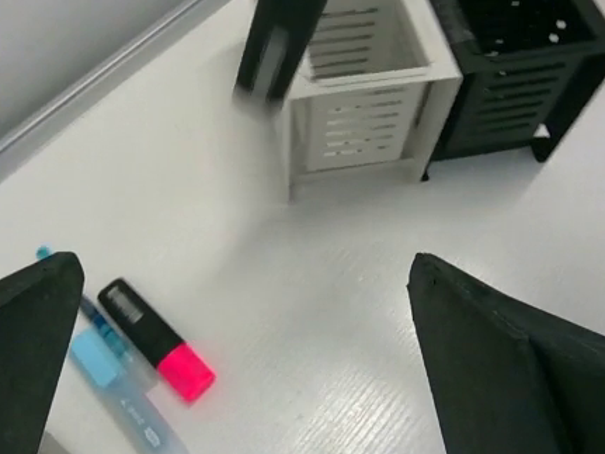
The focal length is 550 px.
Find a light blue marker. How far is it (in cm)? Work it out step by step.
Location: (162, 450)
Edges: (113, 417), (144, 394)
Apparent size = sqrt((144 - 113)^2 + (417 - 394)^2) = 39 px
Actual size ≈ 2.4 cm
Depth = focal length * actual size / apparent size = 550 * 2.4 / 39 = 33.8 cm
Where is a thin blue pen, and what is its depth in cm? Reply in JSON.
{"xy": [134, 361], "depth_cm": 37.9}
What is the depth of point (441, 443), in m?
0.349
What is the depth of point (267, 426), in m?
0.359
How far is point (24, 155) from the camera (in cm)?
49.0
